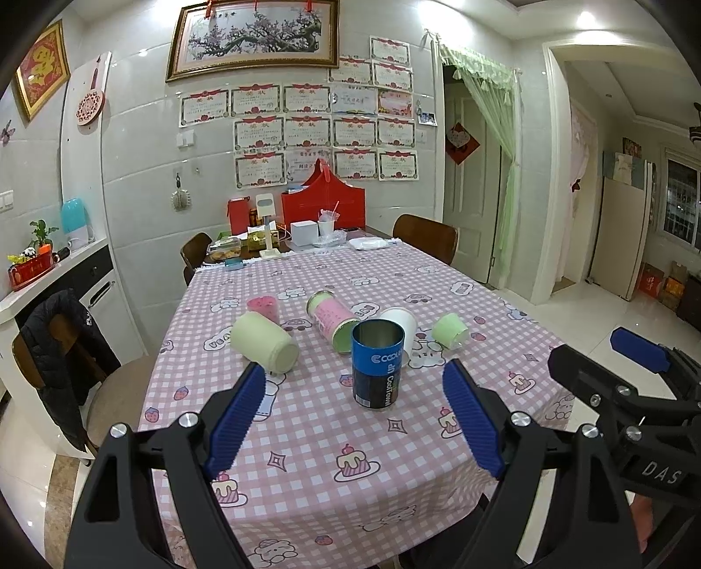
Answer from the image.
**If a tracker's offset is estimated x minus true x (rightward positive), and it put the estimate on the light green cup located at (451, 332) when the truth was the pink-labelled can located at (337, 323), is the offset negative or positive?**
Positive

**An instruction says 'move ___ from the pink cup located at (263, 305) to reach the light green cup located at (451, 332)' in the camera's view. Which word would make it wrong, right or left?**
Left

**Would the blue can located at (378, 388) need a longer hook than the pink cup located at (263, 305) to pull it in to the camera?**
No

